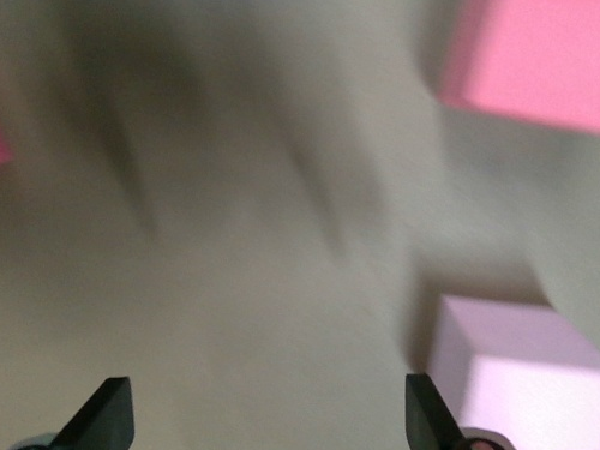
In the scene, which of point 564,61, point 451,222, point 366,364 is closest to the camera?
point 564,61

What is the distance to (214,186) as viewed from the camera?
24.5cm

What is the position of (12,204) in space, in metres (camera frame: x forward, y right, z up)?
(0.256, -0.160, 0.011)

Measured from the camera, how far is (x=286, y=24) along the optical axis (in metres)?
0.223

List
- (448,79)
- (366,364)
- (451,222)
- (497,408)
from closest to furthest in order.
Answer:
(497,408) < (448,79) < (451,222) < (366,364)

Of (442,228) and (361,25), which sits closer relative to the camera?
(361,25)

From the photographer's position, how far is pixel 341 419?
0.890 feet

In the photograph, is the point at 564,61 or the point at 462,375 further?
the point at 462,375

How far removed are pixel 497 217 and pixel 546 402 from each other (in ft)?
0.293

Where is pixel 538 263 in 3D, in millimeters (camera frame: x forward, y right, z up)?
(241, 124, -20)

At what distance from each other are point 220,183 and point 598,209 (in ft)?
0.635

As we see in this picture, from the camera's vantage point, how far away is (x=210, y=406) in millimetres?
276

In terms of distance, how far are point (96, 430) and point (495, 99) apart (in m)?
0.167

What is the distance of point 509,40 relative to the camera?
0.162 meters

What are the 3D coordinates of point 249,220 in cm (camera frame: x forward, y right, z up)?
(24.8, -2.7, 0.3)

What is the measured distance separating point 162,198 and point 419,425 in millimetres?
173

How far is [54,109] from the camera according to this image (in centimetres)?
24.2

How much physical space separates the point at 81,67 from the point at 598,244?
0.922 ft

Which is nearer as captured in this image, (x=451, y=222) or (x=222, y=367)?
(x=451, y=222)

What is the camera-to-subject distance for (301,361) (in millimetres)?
265

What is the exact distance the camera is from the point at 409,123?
23.0cm

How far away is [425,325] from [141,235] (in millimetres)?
163

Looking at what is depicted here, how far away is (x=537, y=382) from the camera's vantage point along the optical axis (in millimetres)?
191
